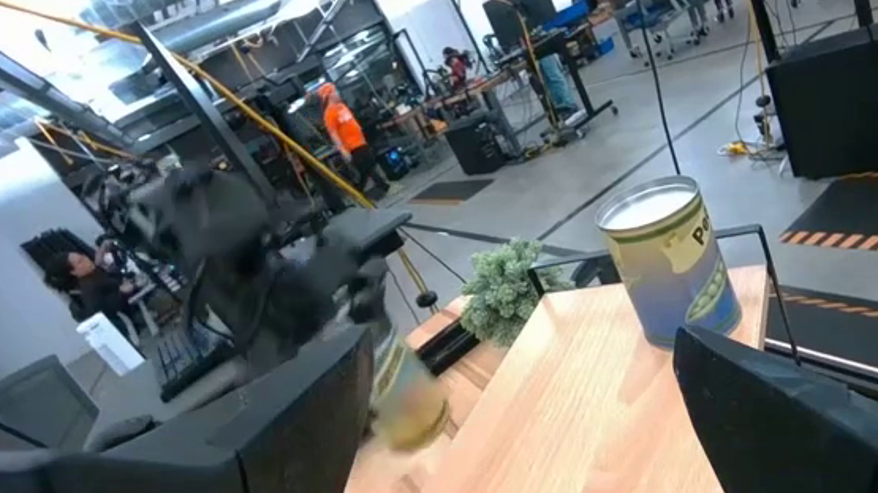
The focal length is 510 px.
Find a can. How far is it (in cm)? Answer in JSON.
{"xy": [654, 223], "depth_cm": 30.2}
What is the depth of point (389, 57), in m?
4.910
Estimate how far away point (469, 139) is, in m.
4.805
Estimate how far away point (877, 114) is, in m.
1.970
